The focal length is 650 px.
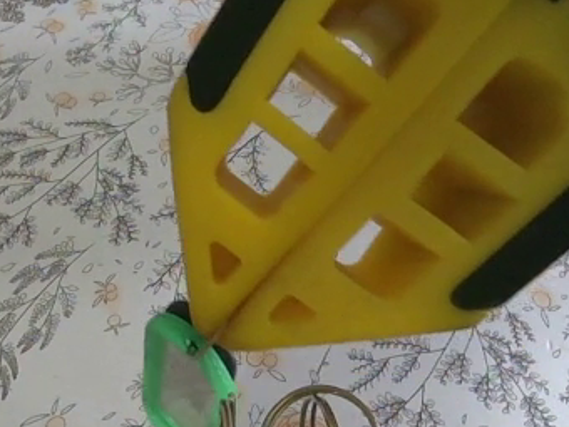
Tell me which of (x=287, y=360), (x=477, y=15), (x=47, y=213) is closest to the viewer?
(x=477, y=15)

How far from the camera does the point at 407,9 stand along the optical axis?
0.253ft

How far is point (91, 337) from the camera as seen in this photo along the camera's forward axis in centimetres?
27.4

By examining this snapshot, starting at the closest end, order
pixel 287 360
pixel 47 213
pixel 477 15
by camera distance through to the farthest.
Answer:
1. pixel 477 15
2. pixel 287 360
3. pixel 47 213

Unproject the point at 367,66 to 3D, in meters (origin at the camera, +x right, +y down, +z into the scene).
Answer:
(0.009, -0.017, 0.076)

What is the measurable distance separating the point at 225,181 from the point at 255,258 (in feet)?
0.036

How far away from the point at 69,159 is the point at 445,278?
28.6 cm

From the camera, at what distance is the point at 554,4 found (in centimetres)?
7.1

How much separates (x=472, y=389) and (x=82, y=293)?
17.6 cm

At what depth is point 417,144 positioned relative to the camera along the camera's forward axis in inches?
3.09

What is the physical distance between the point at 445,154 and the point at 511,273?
17 millimetres

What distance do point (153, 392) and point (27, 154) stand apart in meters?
0.250

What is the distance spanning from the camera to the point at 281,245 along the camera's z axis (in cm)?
8.7

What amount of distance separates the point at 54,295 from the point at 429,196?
0.235m

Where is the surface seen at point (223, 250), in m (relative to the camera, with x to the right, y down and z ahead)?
(-0.009, 0.005, 0.090)

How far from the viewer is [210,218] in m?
0.087

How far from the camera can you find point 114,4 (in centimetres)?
42.0

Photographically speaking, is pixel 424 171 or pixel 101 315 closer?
pixel 424 171

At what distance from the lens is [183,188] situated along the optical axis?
0.086 meters

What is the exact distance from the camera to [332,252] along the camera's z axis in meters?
0.086

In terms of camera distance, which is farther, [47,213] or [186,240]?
[47,213]

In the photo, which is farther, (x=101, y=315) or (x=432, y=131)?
(x=101, y=315)

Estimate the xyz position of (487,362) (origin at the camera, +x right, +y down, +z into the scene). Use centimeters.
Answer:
(8.9, 6.6, 29.4)
